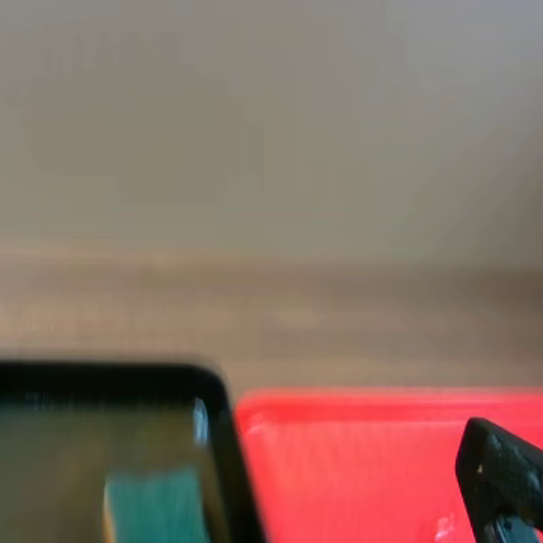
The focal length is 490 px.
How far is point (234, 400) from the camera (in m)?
0.398
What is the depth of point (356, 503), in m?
0.319
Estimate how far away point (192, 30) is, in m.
0.530
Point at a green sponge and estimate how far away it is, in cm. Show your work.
Pixel: (151, 503)
Endpoints: (104, 511), (201, 504)
Apparent size = √((201 - 104)² + (511 - 504)²) = 97 px
Actual size ≈ 5.2 cm
Distance = focal length × actual size / apparent size = 490 × 5.2 / 97 = 26.3 cm
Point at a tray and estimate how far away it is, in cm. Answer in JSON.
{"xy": [350, 450], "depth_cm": 36.2}
